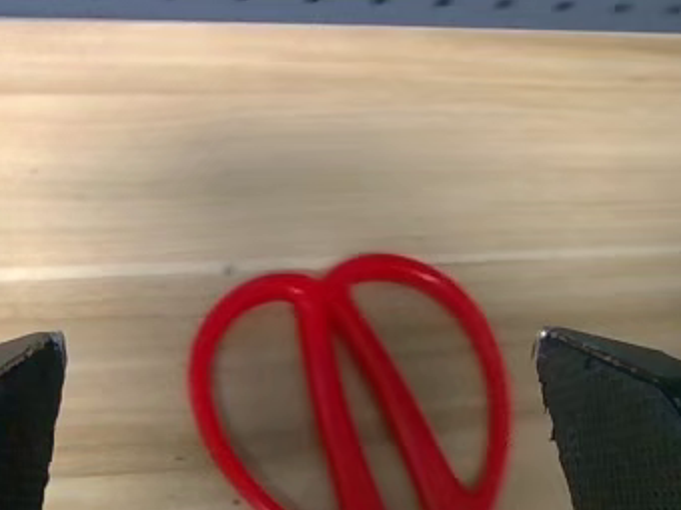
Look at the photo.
> Is the separation between the spot at pixel x=17, y=111 and the camera under 34 cm? Answer yes or no.
yes
> In terms of distance from the camera, does the spot at pixel x=167, y=371 exceed the spot at pixel x=133, y=137? Answer yes or no.
no
> How do the spot at pixel x=367, y=489 and the spot at pixel x=537, y=131 compare, which is closer to the camera?
the spot at pixel x=367, y=489
> I need the actual distance from the spot at pixel x=17, y=111 to the spot at pixel x=537, y=131, not the on-screen one.
18.7 cm
